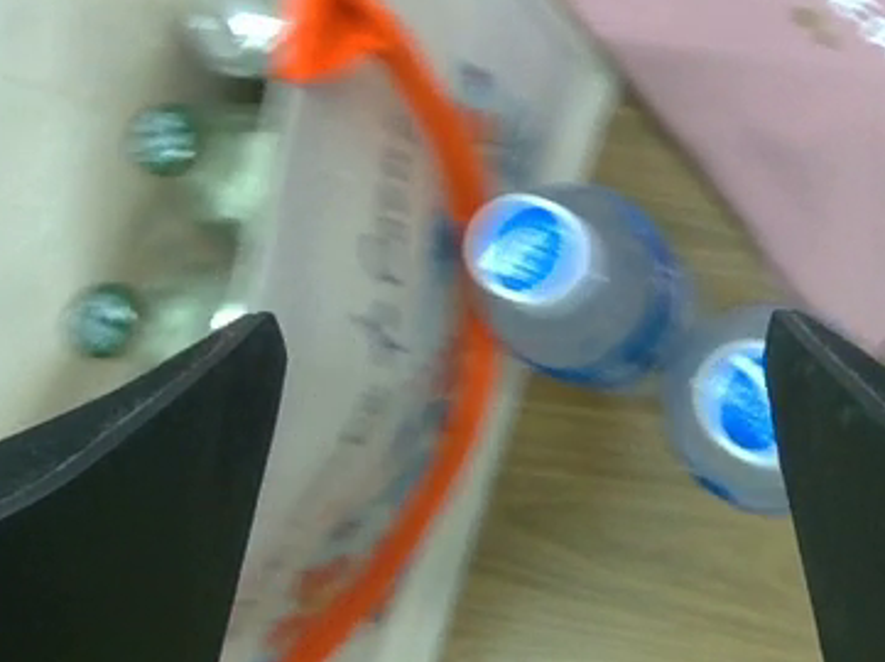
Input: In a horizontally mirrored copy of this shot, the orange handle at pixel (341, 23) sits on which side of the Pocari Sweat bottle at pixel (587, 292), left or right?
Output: right
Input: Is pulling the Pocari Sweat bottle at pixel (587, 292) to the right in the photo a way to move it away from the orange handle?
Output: yes
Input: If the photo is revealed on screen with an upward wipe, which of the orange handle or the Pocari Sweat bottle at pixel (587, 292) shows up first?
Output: the Pocari Sweat bottle
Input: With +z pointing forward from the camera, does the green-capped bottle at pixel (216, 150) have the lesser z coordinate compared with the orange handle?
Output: no
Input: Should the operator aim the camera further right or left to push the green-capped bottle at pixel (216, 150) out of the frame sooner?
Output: right
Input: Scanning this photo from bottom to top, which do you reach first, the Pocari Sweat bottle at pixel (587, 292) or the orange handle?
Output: the Pocari Sweat bottle
